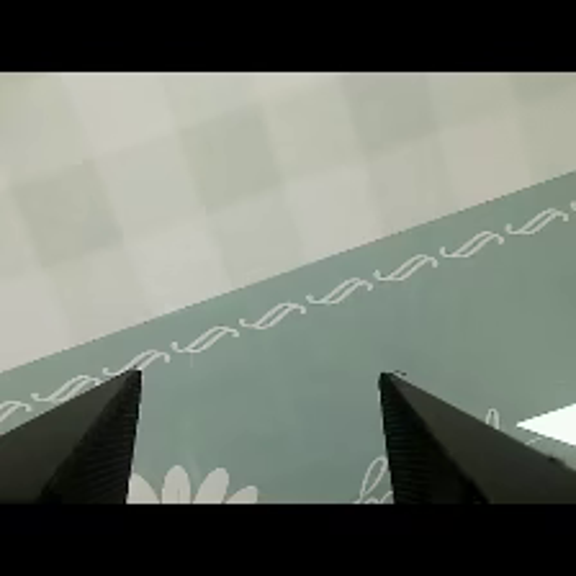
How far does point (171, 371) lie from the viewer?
0.980 feet

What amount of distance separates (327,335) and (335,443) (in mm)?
58

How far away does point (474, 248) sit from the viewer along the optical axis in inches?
12.11

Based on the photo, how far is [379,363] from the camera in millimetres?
313

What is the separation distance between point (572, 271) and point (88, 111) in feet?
0.815

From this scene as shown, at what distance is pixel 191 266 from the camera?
29.0 centimetres

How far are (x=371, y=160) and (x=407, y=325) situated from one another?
8.4 cm

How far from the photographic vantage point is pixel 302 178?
0.945ft

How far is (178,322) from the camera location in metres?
0.295

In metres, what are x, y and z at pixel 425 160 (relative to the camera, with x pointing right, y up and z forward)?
(0.075, 0.066, 0.295)

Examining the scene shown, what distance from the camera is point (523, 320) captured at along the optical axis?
31.9 cm

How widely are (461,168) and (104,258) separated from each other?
175 millimetres

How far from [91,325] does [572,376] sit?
25.0 cm

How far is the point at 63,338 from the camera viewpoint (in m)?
0.289

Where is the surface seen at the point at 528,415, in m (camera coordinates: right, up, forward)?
(0.139, -0.063, 0.331)

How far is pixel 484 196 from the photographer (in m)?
0.303

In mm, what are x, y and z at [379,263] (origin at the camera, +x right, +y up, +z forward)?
(54, 17, 302)

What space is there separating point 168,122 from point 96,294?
0.280 ft
